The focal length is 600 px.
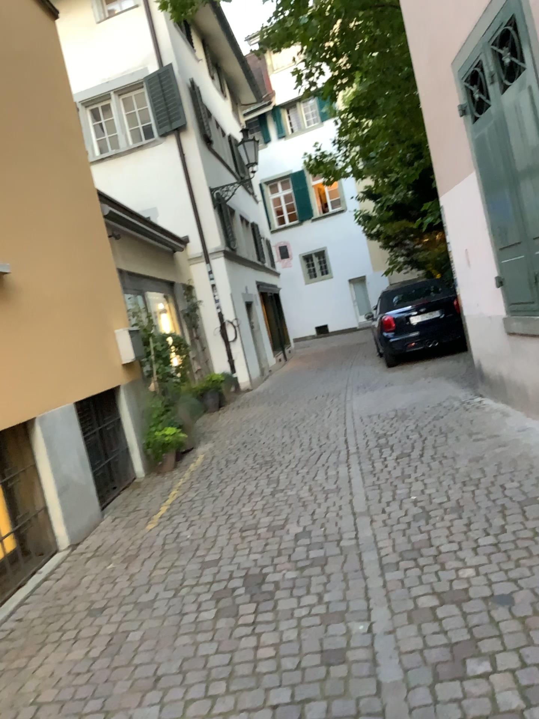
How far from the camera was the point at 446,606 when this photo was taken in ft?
8.26

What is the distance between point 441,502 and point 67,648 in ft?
7.26

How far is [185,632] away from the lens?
2777 millimetres

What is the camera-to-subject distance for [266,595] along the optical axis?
2979 millimetres

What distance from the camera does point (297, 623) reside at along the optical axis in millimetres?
2650

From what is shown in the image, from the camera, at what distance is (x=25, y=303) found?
14.3ft

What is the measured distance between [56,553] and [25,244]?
2.33 meters

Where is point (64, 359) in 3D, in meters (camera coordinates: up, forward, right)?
(-0.06, 4.88, -1.65)

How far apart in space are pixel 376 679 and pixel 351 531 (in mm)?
1432

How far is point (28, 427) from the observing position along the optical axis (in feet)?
13.8

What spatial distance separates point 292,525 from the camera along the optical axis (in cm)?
389

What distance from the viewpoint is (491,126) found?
175 inches

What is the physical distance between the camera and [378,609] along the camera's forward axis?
8.59 ft

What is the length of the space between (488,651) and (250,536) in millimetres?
1919

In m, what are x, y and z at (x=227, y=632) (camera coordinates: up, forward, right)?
(-1.26, 2.70, -0.18)

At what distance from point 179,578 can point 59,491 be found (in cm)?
145

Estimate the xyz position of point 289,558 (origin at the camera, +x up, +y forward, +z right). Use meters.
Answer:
(-1.16, 3.37, 0.12)
